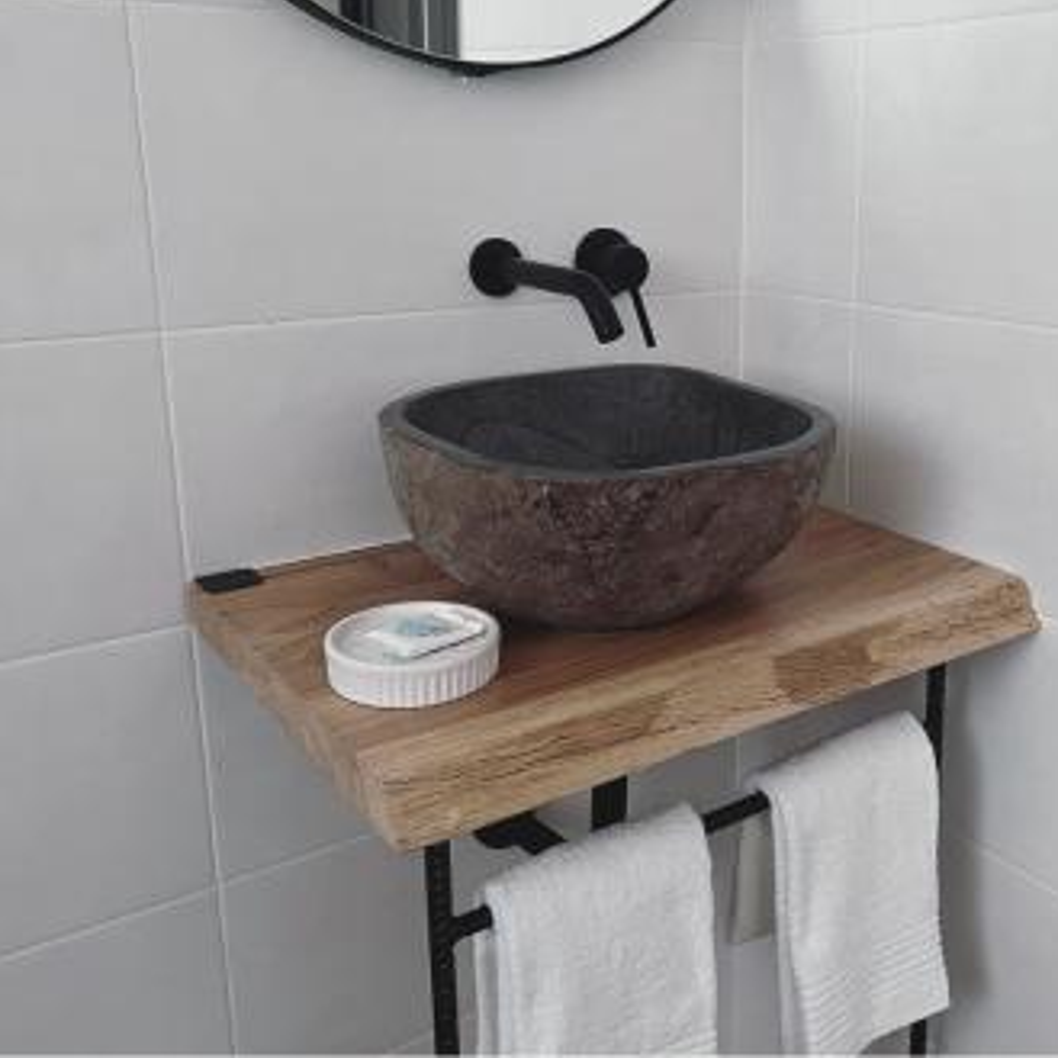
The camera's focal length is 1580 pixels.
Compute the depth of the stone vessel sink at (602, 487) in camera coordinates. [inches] Roughly 40.4 inches.
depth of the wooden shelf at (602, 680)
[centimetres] Roughly 106.9 centimetres.
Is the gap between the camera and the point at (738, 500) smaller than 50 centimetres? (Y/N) N.
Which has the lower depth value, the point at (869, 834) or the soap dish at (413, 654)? The soap dish at (413, 654).
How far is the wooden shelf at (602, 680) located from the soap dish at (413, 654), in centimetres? Roughly 12.8 centimetres.
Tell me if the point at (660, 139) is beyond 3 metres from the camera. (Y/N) N.
